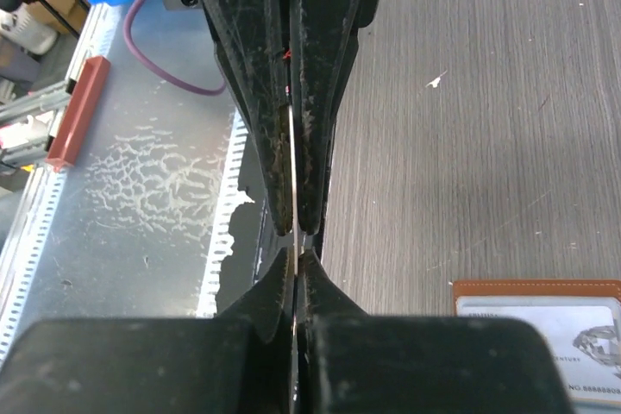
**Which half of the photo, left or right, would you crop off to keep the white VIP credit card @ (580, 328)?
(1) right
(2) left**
(2) left

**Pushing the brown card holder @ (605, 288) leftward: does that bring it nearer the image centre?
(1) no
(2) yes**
(2) yes

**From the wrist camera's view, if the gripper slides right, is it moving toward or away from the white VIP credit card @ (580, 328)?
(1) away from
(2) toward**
(2) toward

